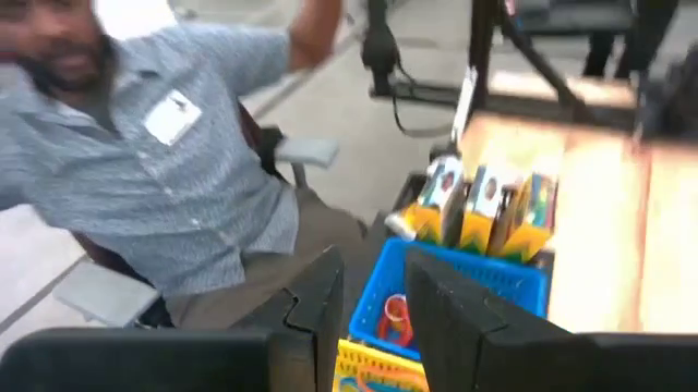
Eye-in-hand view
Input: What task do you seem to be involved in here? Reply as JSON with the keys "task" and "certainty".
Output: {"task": "picking up or sorting small items around the plastic baskets", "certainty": "low"}
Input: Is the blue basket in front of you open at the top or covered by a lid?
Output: The blue basket is open at the top, with no lid on it.
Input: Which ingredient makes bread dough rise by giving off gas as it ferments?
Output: Yeast
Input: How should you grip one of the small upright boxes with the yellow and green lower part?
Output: Close your fingers gently on its sides and keep it upright, so that it isn't crushed and nothing inside spills out.
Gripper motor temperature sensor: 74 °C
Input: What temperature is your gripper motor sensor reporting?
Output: 74 °C
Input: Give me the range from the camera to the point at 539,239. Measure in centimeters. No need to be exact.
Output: About 32 cm
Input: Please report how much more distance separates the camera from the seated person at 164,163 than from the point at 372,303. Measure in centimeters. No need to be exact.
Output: About 27 cm
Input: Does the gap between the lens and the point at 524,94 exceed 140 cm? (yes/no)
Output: No
